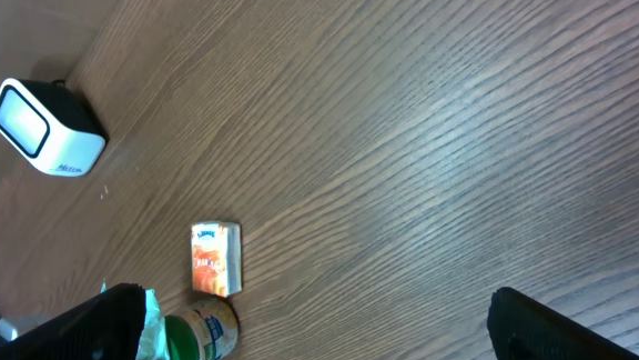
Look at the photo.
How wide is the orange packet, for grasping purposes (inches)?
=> To fit around the orange packet, the fingers should spread 2.2in.
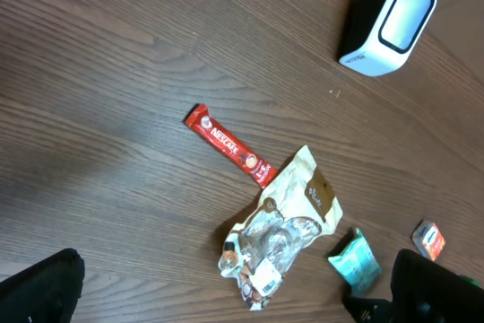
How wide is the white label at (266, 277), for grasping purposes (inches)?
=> To fit around the white label at (266, 277), the fingers should spread 1.5in.
